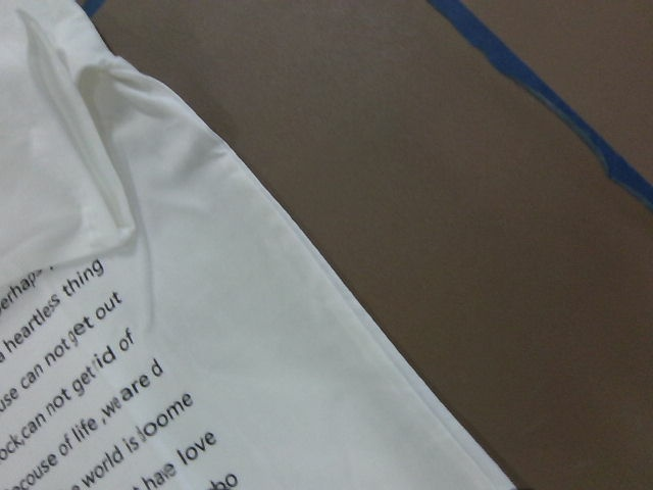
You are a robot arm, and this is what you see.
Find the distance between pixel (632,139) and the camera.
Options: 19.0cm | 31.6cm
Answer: 19.0cm
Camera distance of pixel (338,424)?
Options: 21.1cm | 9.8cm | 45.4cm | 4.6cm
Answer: 21.1cm
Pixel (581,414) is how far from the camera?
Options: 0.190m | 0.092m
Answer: 0.190m
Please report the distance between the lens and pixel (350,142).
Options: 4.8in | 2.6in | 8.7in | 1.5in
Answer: 8.7in
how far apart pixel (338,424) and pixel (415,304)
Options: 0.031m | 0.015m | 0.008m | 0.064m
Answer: 0.064m
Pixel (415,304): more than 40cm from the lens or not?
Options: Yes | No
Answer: No
